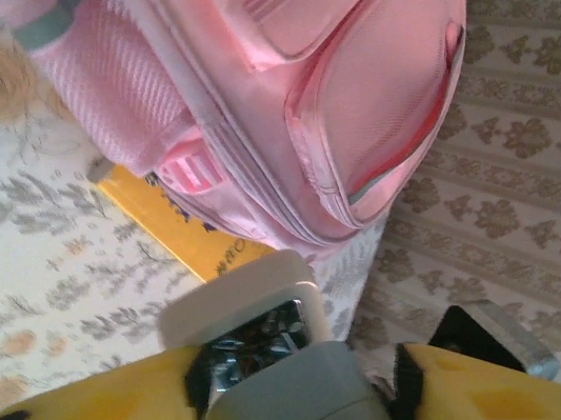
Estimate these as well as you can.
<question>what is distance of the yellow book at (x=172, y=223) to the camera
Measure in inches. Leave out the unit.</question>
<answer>12.6</answer>
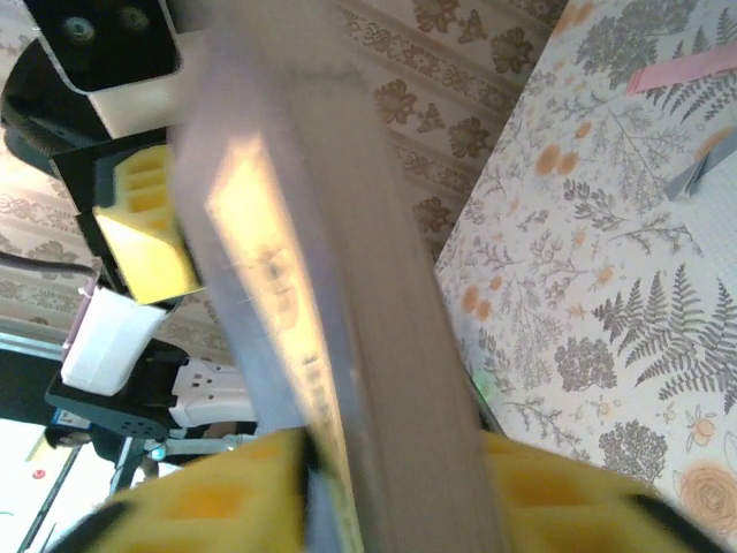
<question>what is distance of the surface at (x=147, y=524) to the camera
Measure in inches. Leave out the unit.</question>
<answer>2.3</answer>
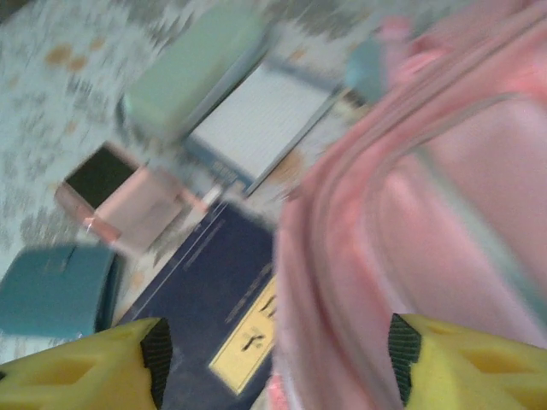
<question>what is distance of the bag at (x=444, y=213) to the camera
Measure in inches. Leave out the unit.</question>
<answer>6.7</answer>
